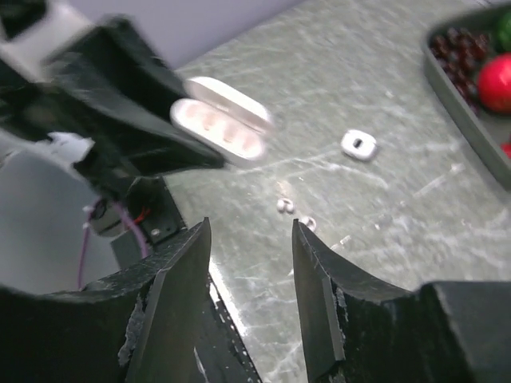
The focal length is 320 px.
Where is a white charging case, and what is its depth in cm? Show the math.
Position in the image: (222, 117)
Opposite edges: (186, 99), (265, 145)
Apparent size = sqrt((265 - 186)^2 + (145 - 99)^2) = 91 px
Physical size: about 6.4 cm
Distance from the camera = focal length * physical size / apparent size = 320 * 6.4 / 91 = 22.5 cm
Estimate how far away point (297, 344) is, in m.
0.424
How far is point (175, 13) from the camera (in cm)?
63.2
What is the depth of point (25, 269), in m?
0.538
